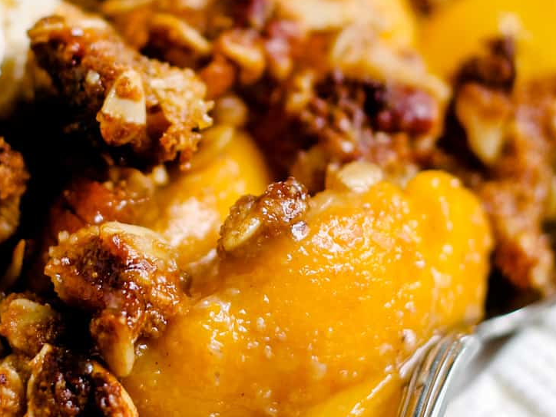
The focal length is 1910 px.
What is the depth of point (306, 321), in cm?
27.4
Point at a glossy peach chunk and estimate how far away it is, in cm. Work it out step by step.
Position in the image: (317, 308)
Opposite edges: (140, 410), (483, 213)
Apparent size = sqrt((483 - 140)^2 + (410 - 213)^2) = 396 px
True size ≈ 5.7 cm
Distance = focal length * true size / apparent size = 1910 * 5.7 / 396 = 27.5 cm
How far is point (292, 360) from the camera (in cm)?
27.3
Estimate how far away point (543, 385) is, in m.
0.29
